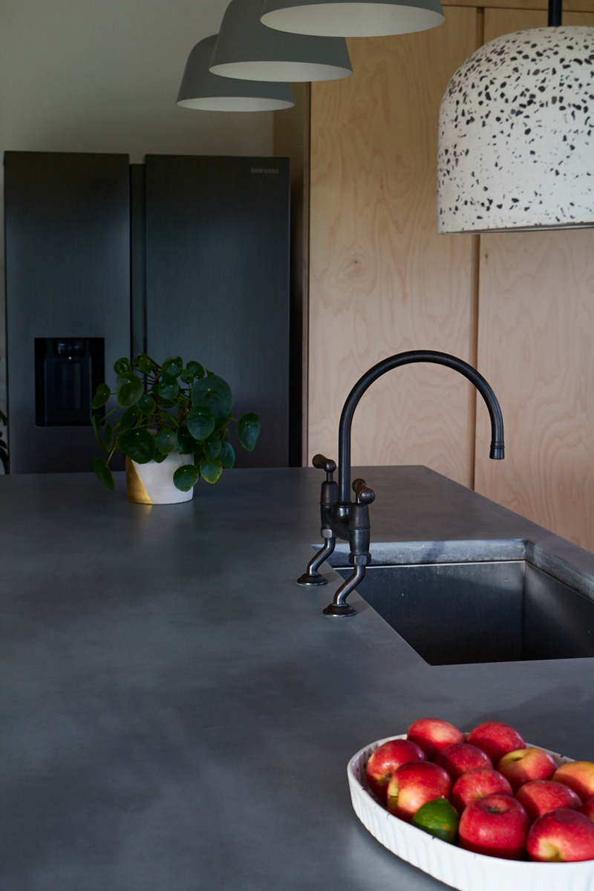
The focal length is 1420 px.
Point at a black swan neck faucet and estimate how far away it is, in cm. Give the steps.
Pixel: (356, 509)
Opposite edges: (308, 584), (447, 355)
Apparent span = sqrt((447 - 308)^2 + (584 - 355)^2) = 268 px
Actual span: about 39.5 cm
Depth = focal length * actual span / apparent span = 1420 * 39.5 / 268 = 209.3 cm
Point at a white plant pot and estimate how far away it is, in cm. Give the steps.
Pixel: (156, 480)
Opposite edges: (125, 485), (193, 462)
Apparent span = sqrt((193 - 125)^2 + (485 - 462)^2) = 72 px
Actual span: about 13.3 cm
Depth = focal length * actual span / apparent span = 1420 * 13.3 / 72 = 262.3 cm
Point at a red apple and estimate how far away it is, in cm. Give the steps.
Pixel: (494, 827)
Opposite edges: (459, 823), (527, 830)
Apparent span = sqrt((527 - 459)^2 + (830 - 823)^2) = 68 px
Actual span: about 7.2 cm
Depth = focal length * actual span / apparent span = 1420 * 7.2 / 68 = 150.4 cm
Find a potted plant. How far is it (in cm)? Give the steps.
Pixel: (168, 428)
Opposite edges: (93, 426), (258, 429)
Apparent span = sqrt((258 - 93)^2 + (429 - 426)^2) = 165 px
Actual span: about 30.5 cm
Depth = focal length * actual span / apparent span = 1420 * 30.5 / 165 = 262.5 cm
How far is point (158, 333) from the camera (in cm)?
379.5
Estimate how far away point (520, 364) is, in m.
3.980
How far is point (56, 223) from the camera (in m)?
3.721
